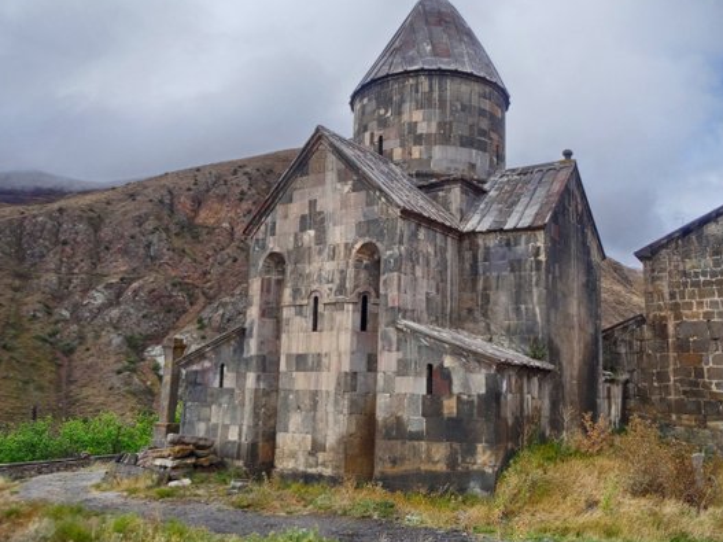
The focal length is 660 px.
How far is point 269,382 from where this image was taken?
12.0 metres

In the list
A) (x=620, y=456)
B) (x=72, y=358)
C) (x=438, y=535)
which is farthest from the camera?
(x=72, y=358)

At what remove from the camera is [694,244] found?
13.1 meters

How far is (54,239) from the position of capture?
143ft

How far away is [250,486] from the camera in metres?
10.9

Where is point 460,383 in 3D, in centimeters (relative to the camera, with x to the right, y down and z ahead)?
(142, 161, 939)

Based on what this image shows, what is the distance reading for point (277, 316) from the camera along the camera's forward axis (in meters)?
12.3

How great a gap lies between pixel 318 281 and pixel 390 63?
5.79 metres

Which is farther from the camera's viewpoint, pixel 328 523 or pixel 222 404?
pixel 222 404

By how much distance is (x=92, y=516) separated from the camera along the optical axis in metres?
8.61

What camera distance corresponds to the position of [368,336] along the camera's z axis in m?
10.8

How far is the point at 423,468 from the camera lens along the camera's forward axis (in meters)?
9.46

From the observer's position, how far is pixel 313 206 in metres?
11.8

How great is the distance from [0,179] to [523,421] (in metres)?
73.3

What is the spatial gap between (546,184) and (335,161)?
4158 mm

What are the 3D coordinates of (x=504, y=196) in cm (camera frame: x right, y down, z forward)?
(279, -145, 1276)

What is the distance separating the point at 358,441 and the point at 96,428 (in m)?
13.9

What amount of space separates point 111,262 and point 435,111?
111 ft

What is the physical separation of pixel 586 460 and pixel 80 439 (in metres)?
16.0

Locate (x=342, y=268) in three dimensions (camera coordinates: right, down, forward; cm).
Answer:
(-32, -5, 1106)

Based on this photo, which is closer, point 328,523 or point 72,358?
point 328,523

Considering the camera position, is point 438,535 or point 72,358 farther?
point 72,358

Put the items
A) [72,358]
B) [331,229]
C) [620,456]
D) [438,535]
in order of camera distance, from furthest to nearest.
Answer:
[72,358] > [331,229] > [620,456] > [438,535]
